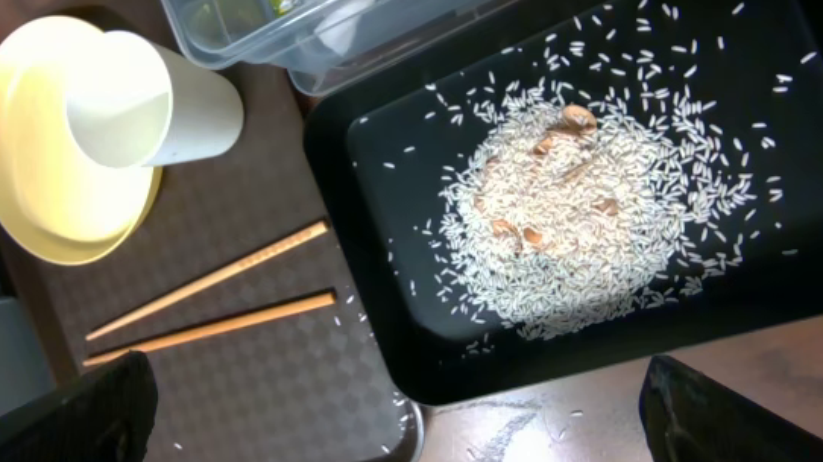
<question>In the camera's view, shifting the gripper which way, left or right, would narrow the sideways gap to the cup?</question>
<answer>left</answer>
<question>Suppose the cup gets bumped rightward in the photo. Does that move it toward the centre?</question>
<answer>yes</answer>
